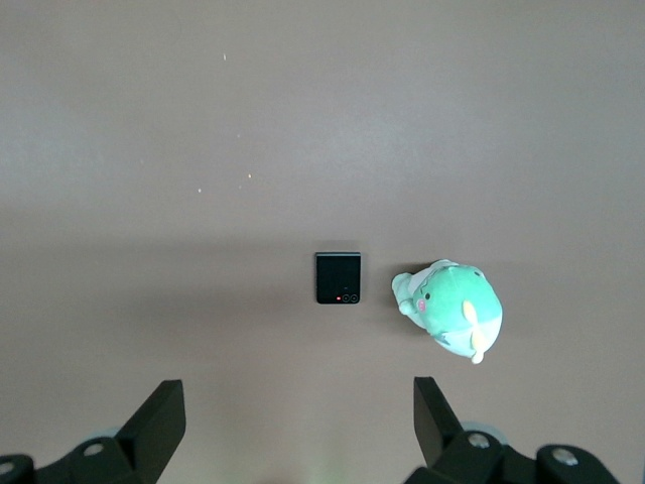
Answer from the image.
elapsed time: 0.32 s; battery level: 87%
### From this vantage point, how far off is the green plush toy at (454, 308)? Reply in plain English.
Somewhere near 46 centimeters.

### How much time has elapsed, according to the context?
The elapsed time is 0.32 s.

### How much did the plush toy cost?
I can't tell the plush toy's price from the photo.

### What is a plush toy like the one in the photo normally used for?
Playing or cuddling

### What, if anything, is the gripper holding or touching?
The gripper isn't holding or touching anything.

